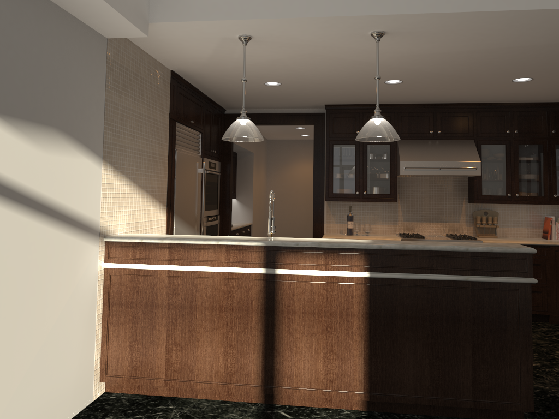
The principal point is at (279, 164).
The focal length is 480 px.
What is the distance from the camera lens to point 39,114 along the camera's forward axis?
2654 millimetres

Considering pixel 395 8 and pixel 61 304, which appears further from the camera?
pixel 395 8

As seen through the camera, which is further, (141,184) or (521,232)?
(521,232)

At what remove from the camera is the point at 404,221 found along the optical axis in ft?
20.8

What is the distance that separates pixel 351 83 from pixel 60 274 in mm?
3387

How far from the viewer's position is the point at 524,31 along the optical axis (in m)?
3.44

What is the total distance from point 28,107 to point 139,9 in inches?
41.7

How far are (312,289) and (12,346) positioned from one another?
1.74 m

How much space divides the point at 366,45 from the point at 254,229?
220 inches

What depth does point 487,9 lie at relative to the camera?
10.1ft

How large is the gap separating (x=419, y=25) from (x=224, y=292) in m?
2.27

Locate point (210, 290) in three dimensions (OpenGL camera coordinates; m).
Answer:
(-0.46, -0.86, -3.27)

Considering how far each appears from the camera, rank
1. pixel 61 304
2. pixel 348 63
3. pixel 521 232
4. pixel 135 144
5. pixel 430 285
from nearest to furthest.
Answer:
pixel 61 304 → pixel 430 285 → pixel 135 144 → pixel 348 63 → pixel 521 232

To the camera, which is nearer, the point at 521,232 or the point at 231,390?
the point at 231,390

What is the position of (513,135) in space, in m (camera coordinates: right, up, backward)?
(2.89, 0.36, -5.95)

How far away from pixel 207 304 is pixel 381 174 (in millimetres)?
3469

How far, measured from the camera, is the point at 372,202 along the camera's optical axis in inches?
252

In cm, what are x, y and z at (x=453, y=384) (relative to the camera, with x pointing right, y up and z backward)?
(110, -138, -303)

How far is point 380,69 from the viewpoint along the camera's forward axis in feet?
14.8

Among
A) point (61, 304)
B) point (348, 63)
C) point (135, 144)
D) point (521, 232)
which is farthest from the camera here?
point (521, 232)

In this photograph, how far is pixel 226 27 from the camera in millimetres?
3430

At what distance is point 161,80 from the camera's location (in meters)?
4.41

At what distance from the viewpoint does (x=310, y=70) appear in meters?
4.56
